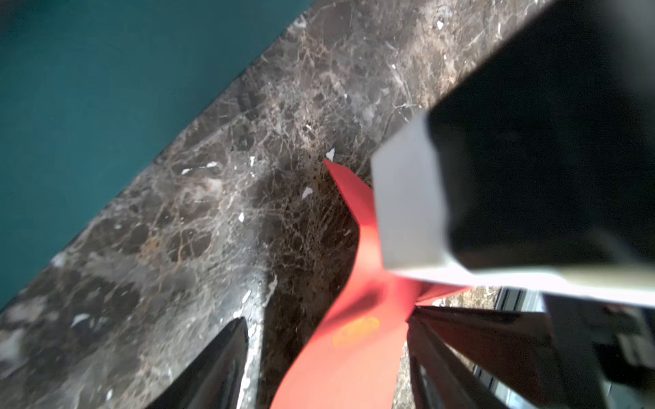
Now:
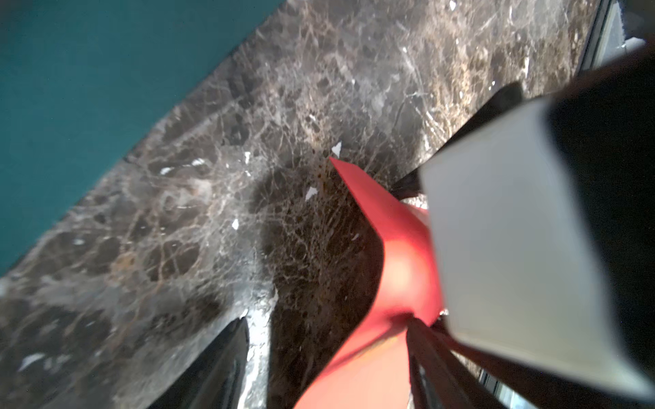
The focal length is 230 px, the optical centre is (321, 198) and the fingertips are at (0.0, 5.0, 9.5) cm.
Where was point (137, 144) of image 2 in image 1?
[164, 149]
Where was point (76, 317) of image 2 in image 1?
[114, 287]
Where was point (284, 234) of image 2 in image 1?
[283, 227]
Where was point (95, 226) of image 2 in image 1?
[130, 214]
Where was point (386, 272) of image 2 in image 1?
[361, 251]
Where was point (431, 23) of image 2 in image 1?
[419, 42]
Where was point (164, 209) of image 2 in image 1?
[184, 203]
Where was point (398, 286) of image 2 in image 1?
[374, 268]
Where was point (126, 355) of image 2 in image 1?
[150, 321]
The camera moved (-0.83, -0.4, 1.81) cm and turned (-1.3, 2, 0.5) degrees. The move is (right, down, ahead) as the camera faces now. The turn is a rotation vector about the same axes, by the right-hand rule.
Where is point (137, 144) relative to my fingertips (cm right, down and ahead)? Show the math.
Match in image 1: (164, 149)
Lens distortion: small
Without the rotation = (164, 149) rotated by (1.3, -2, -0.5) degrees = (151, 144)
Parallax in x = 151 - 137 = 14 px
Pixels from centre = 151 - 321 = -170 px
Depth = (focal length × move right - pixels from centre × move ahead) / parallax = (230 × (-0.83) - (-170) × 1.81) / 14 = (-190.9 - (-307.7)) / 14 = 116.8 / 14 = 8.3 cm
Right of the camera ≈ -6.7 cm
Down from the camera ≈ -1.8 cm
Offset = (right, down, depth) - fingertips = (-6.7, -1.8, 8.3) - (0.0, 5.0, 9.5) = (-6.7, -6.8, -1.2) cm
Between the fingers? no
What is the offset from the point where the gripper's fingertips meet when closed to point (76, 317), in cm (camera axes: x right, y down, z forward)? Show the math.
Match in image 1: (114, 287)
Lens distortion: small
Without the rotation = (114, 287) rotated by (1.3, -2, -0.5) degrees = (102, 286)
Parallax in y = 286 - 317 = -31 px
Pixels from centre = 286 - 198 = 88 px
Depth = (focal length × move down - pixels from centre × move ahead) / parallax = (230 × (-0.4) - 88 × 1.81) / (-31) = (-92 - 159.28) / (-31) = -251.28 / (-31) = 8.1 cm
Right of the camera ≈ -8.7 cm
Down from the camera ≈ 4.0 cm
Offset = (right, down, depth) - fingertips = (-8.7, 4.0, 8.1) - (0.0, 5.0, 9.5) = (-8.7, -1.0, -1.4) cm
Between the fingers? no
